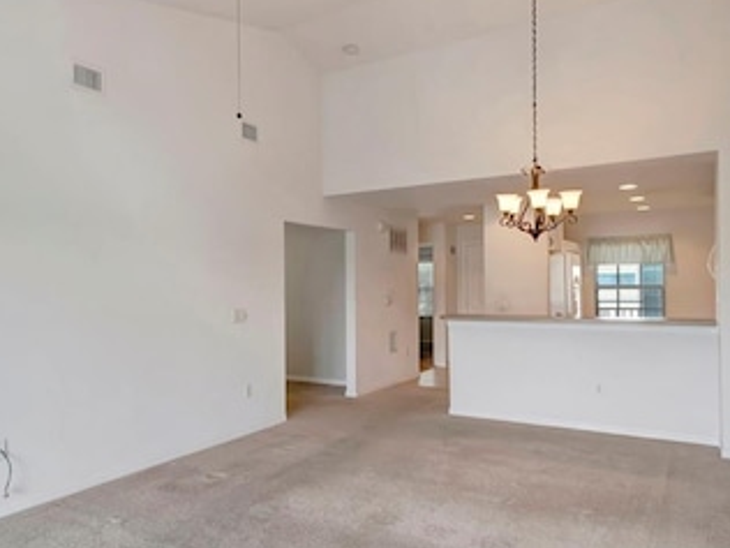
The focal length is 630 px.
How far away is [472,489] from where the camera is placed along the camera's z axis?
173 inches

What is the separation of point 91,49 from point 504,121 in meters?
3.78

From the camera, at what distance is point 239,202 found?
551 cm

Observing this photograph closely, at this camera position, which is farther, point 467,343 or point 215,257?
point 467,343

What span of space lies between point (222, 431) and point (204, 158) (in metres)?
2.33

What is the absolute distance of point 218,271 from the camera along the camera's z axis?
17.2 ft

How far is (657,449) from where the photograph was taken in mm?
5670

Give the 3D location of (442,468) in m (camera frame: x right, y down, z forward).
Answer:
(0.52, 1.44, 4.86)

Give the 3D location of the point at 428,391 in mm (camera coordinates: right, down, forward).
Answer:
(700, 1452, 8040)

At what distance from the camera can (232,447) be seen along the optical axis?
5.18 meters

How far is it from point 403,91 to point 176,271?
316 cm

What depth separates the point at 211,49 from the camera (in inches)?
205

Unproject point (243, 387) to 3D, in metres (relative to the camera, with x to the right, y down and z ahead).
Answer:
(-1.12, 1.02, 5.56)

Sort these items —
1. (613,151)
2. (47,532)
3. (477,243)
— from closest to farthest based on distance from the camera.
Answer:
(47,532), (613,151), (477,243)

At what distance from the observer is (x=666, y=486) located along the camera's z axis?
467 cm

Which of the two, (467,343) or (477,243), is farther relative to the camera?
(477,243)

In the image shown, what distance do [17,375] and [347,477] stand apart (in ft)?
7.71

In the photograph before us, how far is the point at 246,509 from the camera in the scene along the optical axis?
3779 millimetres

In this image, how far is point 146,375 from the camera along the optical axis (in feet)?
14.7

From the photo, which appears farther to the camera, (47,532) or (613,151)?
(613,151)

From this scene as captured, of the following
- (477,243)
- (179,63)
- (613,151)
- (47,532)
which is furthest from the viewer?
(477,243)

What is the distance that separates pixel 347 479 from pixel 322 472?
231 mm

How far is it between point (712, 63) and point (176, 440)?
16.9ft
